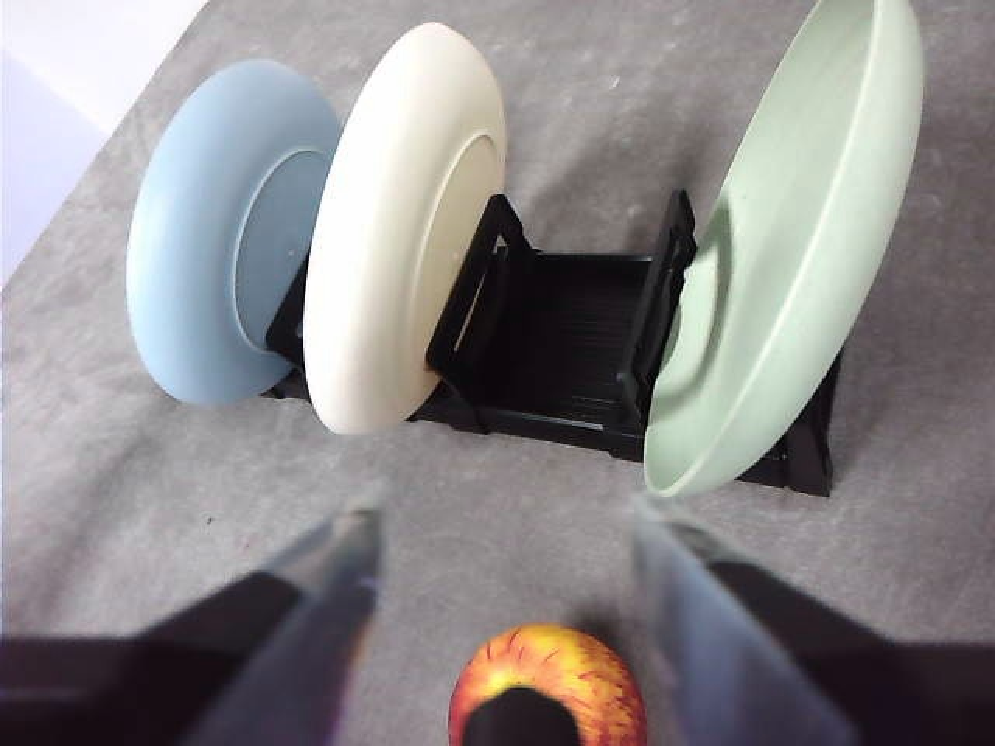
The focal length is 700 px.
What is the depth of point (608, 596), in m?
0.324
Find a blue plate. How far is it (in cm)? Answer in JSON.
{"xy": [212, 233], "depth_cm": 32.8}
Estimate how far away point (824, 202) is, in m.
0.168
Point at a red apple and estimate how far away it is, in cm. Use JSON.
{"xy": [548, 683], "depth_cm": 25.5}
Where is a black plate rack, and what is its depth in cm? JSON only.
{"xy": [566, 350], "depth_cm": 39.5}
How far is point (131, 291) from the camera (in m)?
0.325
